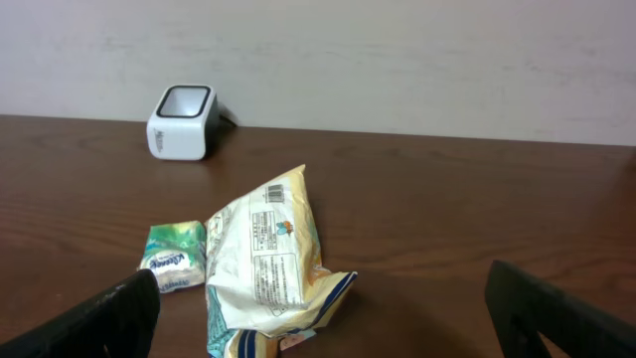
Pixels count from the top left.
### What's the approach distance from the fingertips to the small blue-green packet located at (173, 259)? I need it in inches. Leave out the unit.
5.9

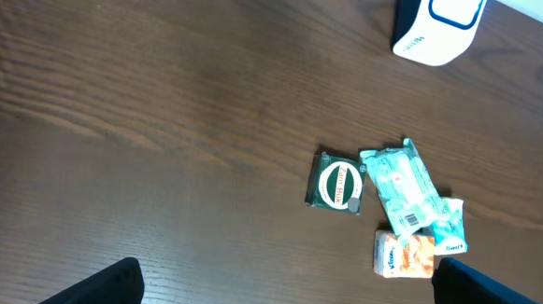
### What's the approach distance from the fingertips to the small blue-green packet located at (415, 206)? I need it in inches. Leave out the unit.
9.6

